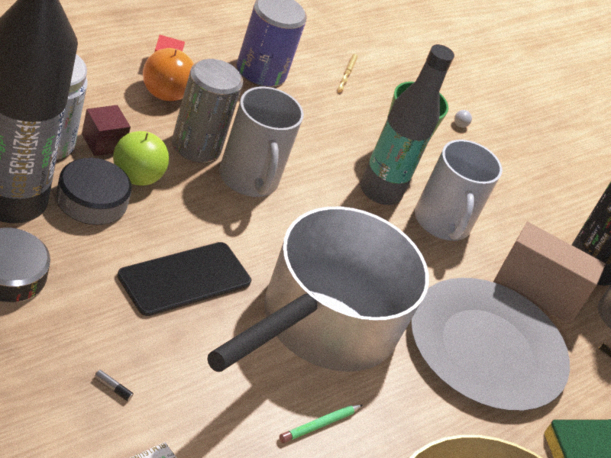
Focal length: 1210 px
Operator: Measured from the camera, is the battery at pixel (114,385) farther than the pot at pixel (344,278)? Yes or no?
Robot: No.
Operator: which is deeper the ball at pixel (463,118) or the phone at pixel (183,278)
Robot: The ball.
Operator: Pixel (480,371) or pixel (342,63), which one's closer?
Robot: Pixel (480,371).
